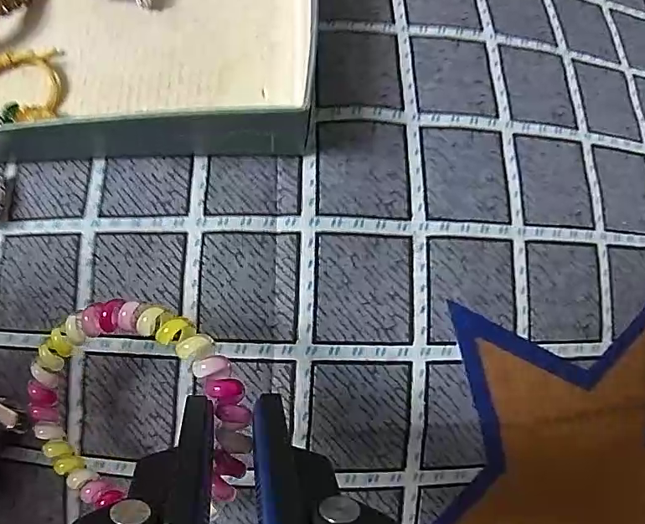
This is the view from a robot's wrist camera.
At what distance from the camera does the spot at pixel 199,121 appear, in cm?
16.7cm
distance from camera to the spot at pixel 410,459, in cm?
17.3cm
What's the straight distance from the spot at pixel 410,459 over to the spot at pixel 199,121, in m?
0.139m
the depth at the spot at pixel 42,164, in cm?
18.6cm
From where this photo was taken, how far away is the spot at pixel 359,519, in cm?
7.4cm
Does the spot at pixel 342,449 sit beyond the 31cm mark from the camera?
no
